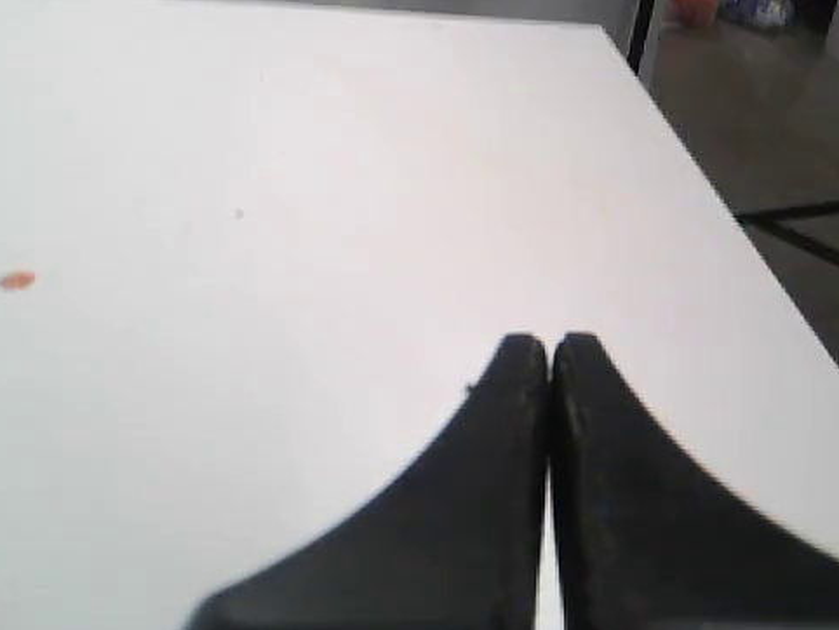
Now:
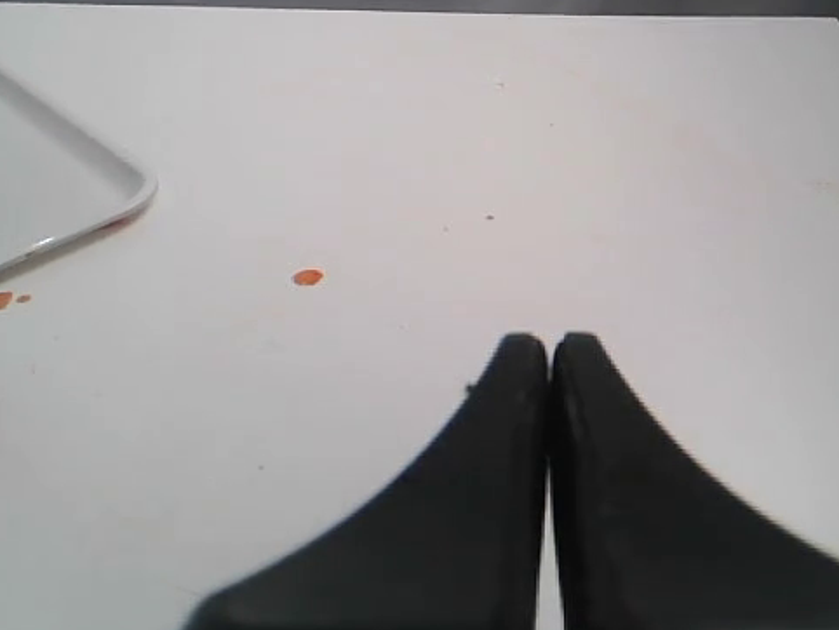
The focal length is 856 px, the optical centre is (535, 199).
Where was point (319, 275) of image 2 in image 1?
[30, 279]
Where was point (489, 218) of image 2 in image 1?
[240, 214]
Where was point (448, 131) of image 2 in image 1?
[198, 122]
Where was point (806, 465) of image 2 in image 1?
hidden
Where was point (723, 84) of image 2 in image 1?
[492, 84]
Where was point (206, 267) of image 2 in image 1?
out of view
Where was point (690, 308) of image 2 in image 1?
[446, 305]
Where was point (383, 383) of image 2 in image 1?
[103, 397]
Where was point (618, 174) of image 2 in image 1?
[382, 171]
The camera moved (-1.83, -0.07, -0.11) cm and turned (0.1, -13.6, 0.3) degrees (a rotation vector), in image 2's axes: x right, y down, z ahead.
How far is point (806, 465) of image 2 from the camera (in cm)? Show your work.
Same point in image 1: hidden, so can't triangulate
Depth by eye ≈ 34.0 cm
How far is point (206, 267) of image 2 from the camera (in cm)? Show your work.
Same point in image 1: out of view, so can't triangulate
Depth by eye ≈ 42.2 cm
